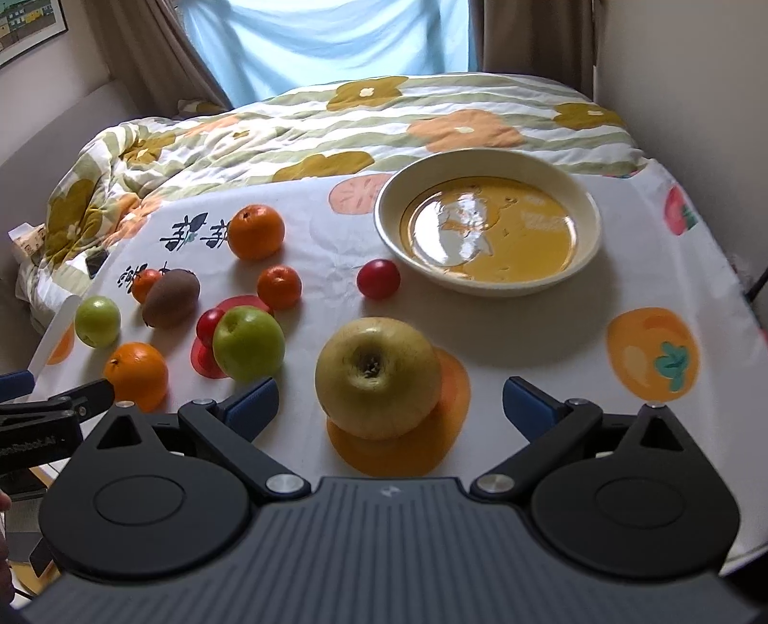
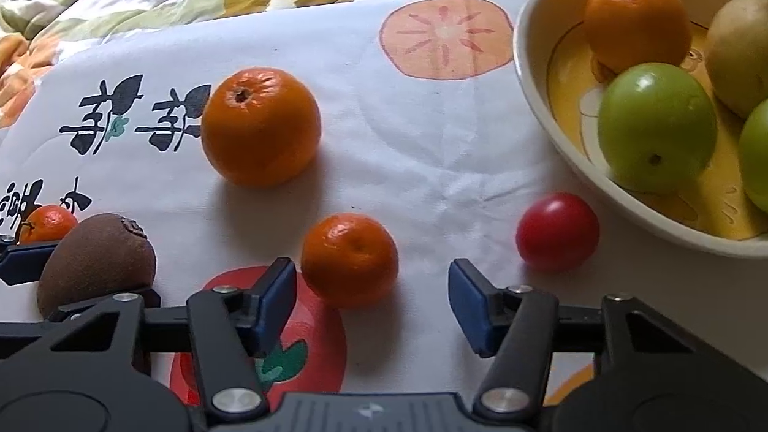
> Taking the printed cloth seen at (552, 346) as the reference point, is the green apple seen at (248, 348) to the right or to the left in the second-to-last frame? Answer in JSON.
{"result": "left"}
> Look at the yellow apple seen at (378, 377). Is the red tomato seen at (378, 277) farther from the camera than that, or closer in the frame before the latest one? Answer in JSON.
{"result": "farther"}
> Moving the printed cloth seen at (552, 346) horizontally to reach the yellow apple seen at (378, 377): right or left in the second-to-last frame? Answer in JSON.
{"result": "left"}
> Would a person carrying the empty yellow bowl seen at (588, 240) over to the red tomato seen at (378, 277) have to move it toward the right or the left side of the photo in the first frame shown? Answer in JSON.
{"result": "left"}
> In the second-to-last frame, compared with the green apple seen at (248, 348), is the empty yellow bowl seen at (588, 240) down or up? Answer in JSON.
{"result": "up"}
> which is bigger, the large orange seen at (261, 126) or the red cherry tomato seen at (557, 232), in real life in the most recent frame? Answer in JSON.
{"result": "large orange"}
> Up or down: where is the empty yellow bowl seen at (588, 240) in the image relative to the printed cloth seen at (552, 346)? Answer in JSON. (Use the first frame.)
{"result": "up"}
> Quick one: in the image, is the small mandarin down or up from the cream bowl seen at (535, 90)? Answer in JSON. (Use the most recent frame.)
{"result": "down"}
